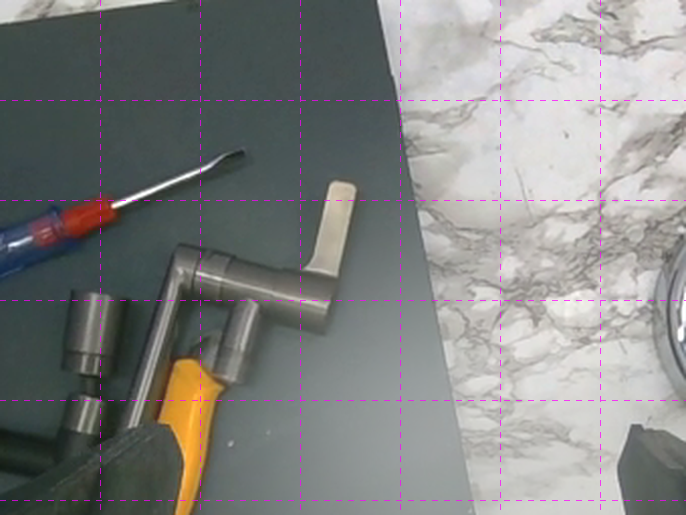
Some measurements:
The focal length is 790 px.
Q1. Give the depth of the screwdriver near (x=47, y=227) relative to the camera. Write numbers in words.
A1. forty-two centimetres

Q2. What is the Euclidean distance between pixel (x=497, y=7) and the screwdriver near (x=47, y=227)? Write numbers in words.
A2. twenty-nine centimetres

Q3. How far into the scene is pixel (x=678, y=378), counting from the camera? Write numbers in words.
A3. forty-five centimetres

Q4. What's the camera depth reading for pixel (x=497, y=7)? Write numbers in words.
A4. fifty centimetres

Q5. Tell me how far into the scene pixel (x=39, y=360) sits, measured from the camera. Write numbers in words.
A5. forty-two centimetres

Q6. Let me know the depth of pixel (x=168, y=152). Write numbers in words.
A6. forty-four centimetres

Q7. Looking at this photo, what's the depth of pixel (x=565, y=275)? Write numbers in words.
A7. forty-seven centimetres

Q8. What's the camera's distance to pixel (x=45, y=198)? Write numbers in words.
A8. forty-four centimetres

